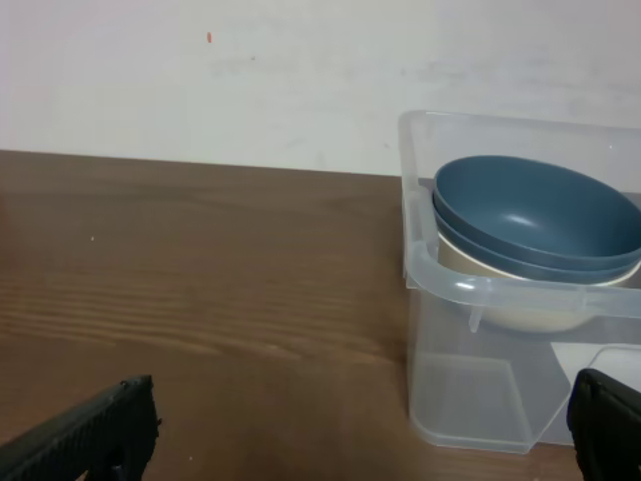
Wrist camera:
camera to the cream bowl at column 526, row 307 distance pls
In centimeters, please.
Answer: 17.5
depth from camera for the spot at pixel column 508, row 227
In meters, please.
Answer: 0.391
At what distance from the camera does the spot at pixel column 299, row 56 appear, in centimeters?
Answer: 54.3
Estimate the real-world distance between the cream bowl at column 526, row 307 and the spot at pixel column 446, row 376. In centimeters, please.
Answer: 7.1
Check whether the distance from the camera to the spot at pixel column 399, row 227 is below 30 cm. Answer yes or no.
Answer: No
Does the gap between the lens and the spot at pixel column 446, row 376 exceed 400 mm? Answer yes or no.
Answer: No
